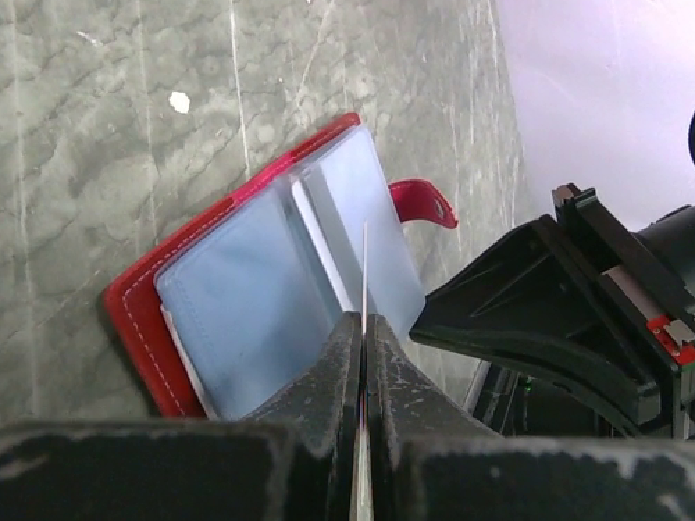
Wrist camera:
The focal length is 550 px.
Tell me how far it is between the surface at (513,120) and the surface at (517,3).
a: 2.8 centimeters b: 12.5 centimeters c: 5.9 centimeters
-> b
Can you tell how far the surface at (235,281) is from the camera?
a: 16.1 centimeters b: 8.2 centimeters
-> a
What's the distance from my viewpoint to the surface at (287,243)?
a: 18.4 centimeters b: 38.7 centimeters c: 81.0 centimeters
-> a
